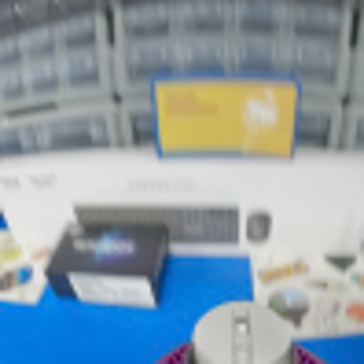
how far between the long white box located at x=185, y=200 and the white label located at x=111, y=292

approximately 5.5 inches

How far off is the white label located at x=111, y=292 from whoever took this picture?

approximately 14.0 inches

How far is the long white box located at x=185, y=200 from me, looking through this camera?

approximately 15.2 inches

